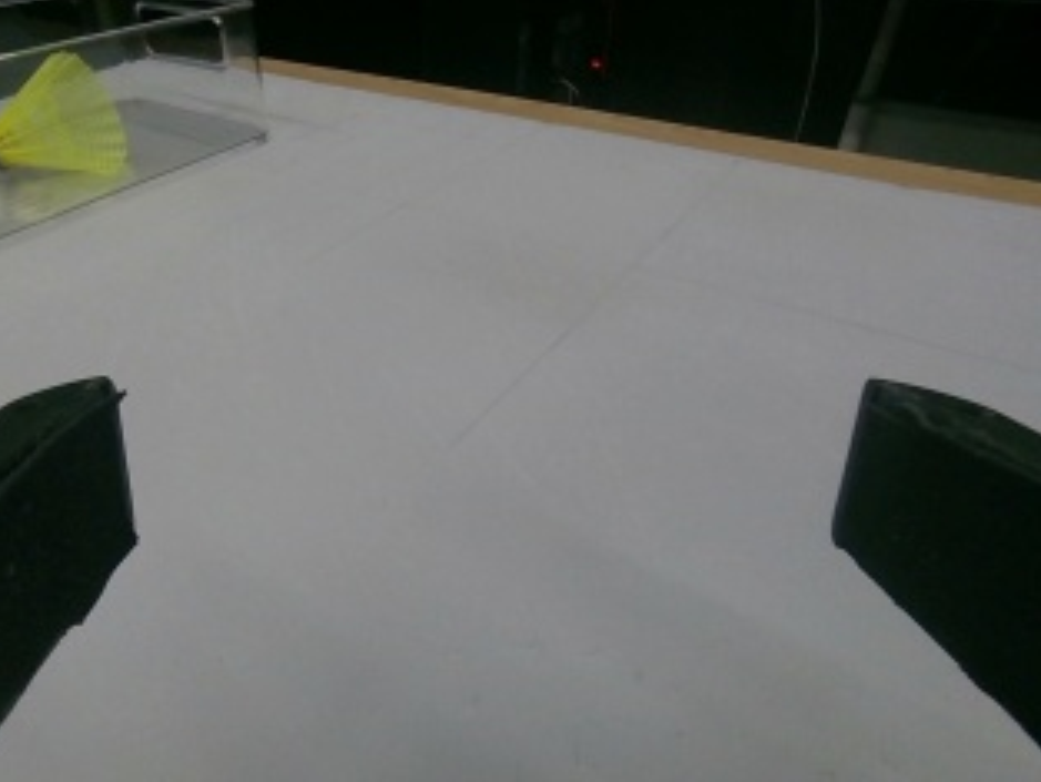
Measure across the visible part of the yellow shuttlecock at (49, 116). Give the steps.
Actual size ≈ 4.9 cm
Edges: (49, 58), (49, 168)
Size in the image = 168 - 58 = 110 px
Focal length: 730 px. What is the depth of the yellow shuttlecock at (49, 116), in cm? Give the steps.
Depth = focal length × actual size / size in the image = 730 × 4.9 / 110 = 32.5 cm
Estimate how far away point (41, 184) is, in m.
0.34
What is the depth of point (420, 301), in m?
0.29
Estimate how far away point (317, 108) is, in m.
0.49
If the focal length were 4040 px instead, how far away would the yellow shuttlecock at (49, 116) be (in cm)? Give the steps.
Depth = focal length × actual size / size in the image = 4040 × 4.9 / 110 = 180.0 cm
